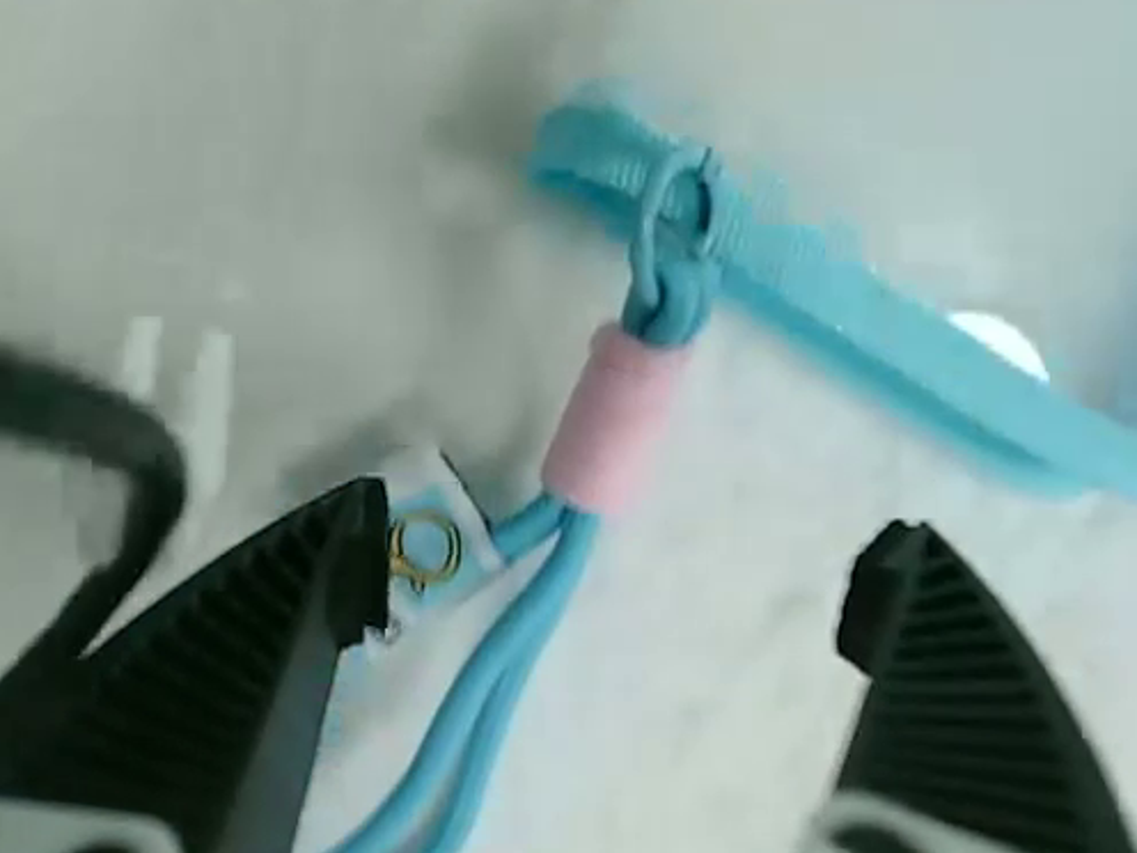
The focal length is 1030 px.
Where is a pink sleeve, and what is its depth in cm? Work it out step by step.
Location: (604, 448)
Endpoints: (577, 506), (643, 345)
Apparent size = sqrt((643 - 577)^2 + (506 - 345)^2) = 174 px
Physical size ≈ 2.9 cm
Depth = focal length * physical size / apparent size = 1030 * 2.9 / 174 = 17.2 cm
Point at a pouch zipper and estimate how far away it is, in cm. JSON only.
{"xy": [677, 207], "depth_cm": 16.4}
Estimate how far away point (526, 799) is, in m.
0.180
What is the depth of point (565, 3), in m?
0.176
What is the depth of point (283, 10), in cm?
17.2
